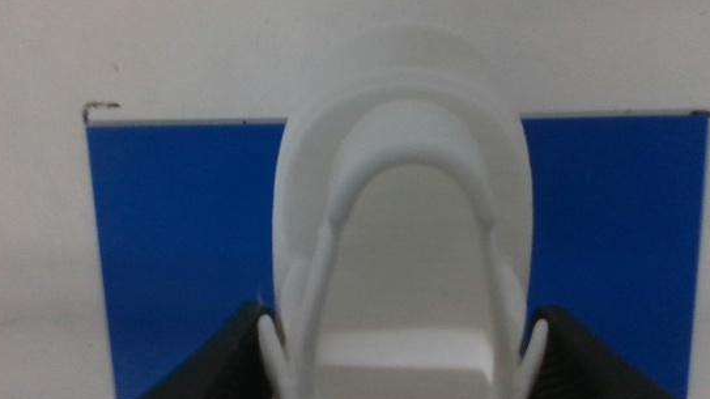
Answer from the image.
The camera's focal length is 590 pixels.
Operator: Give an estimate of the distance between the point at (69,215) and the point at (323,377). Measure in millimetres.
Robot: ~94 mm.
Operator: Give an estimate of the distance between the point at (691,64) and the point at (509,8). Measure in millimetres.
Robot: ~54 mm.
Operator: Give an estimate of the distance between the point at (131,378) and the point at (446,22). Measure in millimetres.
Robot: ~153 mm.
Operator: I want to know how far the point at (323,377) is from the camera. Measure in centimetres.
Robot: ~17.6 cm.
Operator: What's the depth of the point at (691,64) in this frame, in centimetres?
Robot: ~17.1 cm.
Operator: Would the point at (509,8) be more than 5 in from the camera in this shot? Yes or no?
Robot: Yes.
